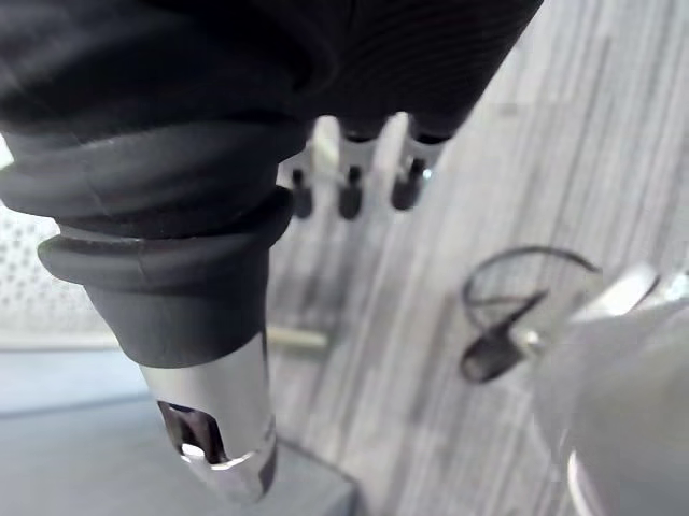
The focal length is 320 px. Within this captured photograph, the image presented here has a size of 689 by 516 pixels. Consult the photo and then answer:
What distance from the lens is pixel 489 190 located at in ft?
2.046

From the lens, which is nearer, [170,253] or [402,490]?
[170,253]

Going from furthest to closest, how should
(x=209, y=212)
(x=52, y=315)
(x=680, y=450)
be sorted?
(x=52, y=315)
(x=680, y=450)
(x=209, y=212)

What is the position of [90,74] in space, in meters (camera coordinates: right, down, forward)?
(-0.027, -0.022, 0.036)

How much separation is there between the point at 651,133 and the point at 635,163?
54mm

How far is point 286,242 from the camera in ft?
2.820

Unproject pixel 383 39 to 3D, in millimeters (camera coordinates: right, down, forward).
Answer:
(9, -42, 59)

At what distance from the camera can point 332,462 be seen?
63.9cm

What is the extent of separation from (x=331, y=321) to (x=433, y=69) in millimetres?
706

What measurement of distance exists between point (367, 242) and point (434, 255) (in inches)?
6.11

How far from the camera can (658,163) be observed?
501 millimetres

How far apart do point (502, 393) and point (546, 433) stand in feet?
1.175

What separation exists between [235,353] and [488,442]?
645 mm

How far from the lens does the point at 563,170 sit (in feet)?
1.862

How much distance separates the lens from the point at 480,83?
0.084 metres

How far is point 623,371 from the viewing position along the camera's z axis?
0.185 m

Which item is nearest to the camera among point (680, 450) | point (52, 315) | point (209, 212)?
point (209, 212)

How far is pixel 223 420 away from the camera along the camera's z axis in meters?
0.066

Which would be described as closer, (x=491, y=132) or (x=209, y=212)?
(x=209, y=212)

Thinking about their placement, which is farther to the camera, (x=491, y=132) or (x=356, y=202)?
(x=491, y=132)

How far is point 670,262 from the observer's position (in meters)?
0.477

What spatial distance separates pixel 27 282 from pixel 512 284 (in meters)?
0.751

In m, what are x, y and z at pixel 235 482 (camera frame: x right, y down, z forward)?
(-0.023, 0.049, 0.075)
